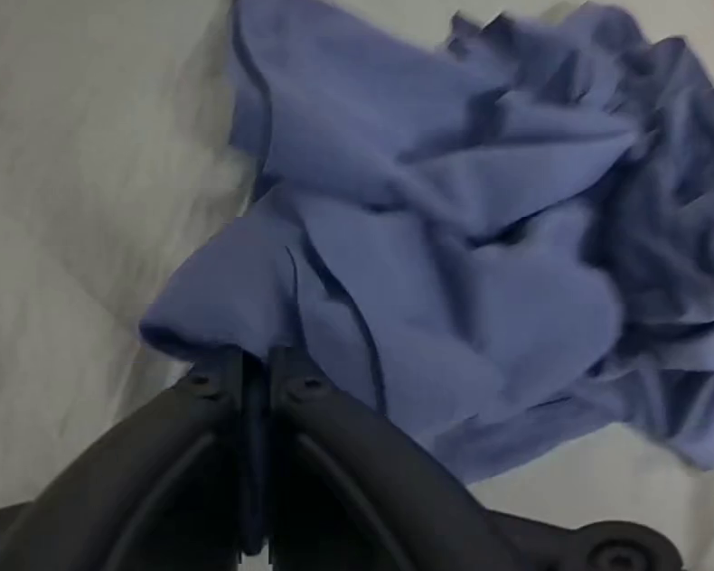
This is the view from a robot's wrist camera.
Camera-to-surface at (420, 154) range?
Roughly 19.6cm.
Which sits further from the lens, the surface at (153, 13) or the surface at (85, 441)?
The surface at (153, 13).
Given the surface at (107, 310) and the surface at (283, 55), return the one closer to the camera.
The surface at (107, 310).
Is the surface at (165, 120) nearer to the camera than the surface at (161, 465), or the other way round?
The surface at (161, 465).
